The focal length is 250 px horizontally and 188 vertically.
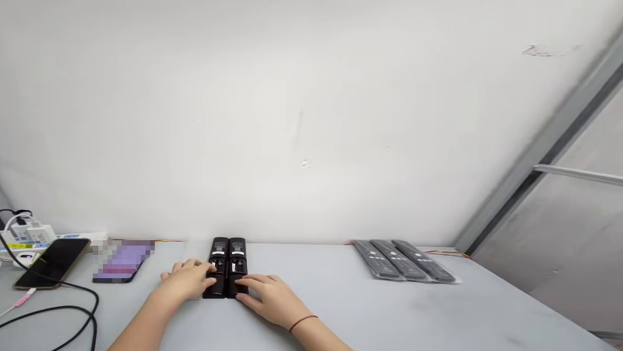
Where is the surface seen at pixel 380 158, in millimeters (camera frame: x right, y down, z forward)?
(128, -37, 575)

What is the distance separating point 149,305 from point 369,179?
51.8cm

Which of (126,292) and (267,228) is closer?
(126,292)

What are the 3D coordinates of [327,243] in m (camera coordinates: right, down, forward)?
(0.042, 0.238, 0.655)

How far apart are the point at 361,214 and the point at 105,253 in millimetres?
612

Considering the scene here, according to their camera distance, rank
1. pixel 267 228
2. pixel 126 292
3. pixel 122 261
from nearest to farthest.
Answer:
pixel 126 292 → pixel 122 261 → pixel 267 228

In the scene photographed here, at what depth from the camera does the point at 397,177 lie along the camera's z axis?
610mm

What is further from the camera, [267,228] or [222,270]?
[267,228]

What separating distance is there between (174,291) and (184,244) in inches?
10.31

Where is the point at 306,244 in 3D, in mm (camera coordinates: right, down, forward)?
(-10, 239, 640)

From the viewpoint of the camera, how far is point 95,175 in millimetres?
439

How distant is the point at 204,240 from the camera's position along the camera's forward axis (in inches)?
21.22

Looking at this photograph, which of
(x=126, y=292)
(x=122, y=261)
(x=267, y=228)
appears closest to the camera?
(x=126, y=292)

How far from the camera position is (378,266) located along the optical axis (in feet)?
1.796

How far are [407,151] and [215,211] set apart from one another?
0.429 m

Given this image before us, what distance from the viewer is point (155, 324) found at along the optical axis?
0.226m

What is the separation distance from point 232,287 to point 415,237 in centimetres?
52.3

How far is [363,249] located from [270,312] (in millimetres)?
343

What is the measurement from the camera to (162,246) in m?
0.490

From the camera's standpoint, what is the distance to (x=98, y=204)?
45.3cm

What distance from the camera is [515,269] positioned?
0.751 metres

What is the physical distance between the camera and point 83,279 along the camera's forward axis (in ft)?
1.081
